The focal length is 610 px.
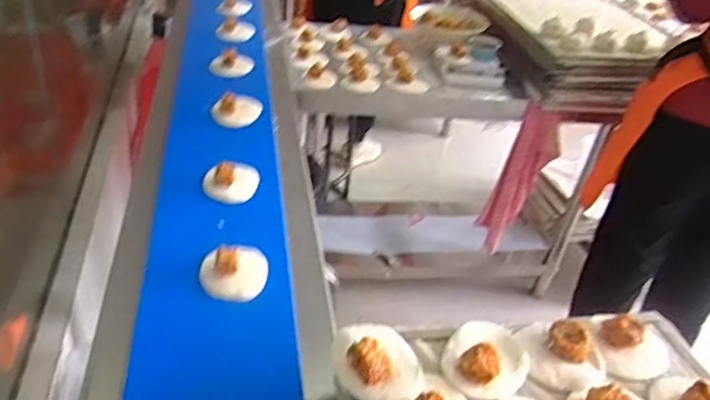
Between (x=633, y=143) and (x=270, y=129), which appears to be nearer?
(x=270, y=129)

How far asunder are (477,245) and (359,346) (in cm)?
165.0

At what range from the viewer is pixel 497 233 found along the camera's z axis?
5.961 ft

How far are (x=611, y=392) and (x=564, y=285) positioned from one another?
1572 millimetres

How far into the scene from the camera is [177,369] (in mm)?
701

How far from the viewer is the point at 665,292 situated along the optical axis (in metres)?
1.80

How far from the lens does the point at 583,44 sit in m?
1.60

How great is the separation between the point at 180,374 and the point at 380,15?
1.83 metres

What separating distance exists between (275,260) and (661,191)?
1182 mm

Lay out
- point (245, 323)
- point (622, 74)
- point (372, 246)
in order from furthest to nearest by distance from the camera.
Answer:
point (372, 246) → point (622, 74) → point (245, 323)

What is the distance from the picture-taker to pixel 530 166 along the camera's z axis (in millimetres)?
1691

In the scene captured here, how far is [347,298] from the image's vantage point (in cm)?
192.5

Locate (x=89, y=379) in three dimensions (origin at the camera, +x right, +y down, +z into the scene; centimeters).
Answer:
(-30.5, 20.7, 66.4)

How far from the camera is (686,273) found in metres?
1.75

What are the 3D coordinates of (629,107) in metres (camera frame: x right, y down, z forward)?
(0.675, -0.228, 1.604)

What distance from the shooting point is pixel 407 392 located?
59.6 cm

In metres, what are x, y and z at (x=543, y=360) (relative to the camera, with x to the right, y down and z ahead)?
(0.203, 0.175, 0.680)

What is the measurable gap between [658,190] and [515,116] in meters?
0.40

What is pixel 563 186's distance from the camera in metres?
2.42

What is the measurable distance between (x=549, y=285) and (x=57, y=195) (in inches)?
62.47

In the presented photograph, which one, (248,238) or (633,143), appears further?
(633,143)

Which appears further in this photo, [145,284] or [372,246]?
[372,246]

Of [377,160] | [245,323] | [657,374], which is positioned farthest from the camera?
[377,160]
